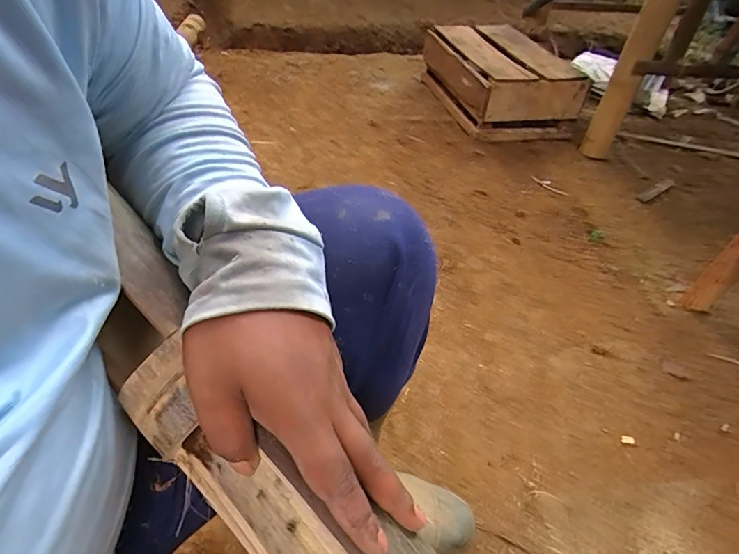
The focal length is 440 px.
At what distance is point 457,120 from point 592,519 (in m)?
1.249

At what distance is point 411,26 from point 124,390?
2.539m

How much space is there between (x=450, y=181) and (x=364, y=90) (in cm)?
68.8

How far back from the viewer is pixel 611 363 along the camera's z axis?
83.5 cm

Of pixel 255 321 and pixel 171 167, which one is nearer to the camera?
pixel 255 321

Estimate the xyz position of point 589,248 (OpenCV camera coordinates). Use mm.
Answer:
(544, -70, 1089)

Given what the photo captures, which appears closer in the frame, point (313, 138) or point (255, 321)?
point (255, 321)

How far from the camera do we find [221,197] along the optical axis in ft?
0.809

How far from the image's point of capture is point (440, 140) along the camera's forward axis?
1.440m

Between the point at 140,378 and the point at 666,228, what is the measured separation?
1312mm

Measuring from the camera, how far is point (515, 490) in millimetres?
669

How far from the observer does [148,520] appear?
313 mm

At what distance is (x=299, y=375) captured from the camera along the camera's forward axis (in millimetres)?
220

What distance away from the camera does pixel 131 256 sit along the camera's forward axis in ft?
0.876

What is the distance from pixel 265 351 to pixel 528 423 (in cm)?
65.7

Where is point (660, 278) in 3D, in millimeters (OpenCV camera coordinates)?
(679, 4, 1027)

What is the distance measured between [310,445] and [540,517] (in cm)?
57.3

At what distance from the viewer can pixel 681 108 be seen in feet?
5.847

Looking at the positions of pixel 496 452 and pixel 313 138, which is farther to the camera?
pixel 313 138

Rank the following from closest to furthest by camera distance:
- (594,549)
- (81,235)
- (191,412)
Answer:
1. (81,235)
2. (191,412)
3. (594,549)

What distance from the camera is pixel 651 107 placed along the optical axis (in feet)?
5.825

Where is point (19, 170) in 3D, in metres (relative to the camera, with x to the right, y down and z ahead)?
(-0.144, -0.044, 0.182)

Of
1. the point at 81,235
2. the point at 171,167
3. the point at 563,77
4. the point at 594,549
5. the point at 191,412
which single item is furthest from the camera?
the point at 563,77
